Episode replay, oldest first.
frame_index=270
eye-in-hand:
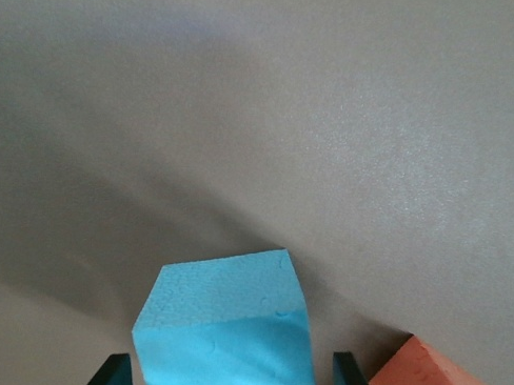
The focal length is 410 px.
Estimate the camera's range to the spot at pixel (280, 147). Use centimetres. 17.7 centimeters
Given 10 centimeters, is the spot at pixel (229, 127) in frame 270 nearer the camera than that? nope
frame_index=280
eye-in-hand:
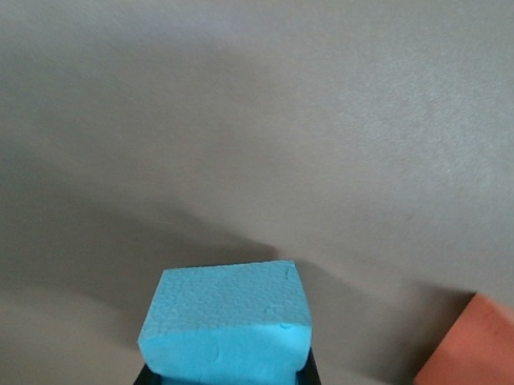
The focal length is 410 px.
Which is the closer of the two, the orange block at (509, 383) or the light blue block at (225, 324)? the light blue block
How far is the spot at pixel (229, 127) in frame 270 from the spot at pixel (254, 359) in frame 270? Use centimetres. 9.3 centimeters
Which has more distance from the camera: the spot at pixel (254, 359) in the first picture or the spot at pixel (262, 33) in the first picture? the spot at pixel (262, 33) in the first picture
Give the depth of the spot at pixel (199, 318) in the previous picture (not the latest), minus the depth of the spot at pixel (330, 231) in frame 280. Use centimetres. -6.0 centimeters
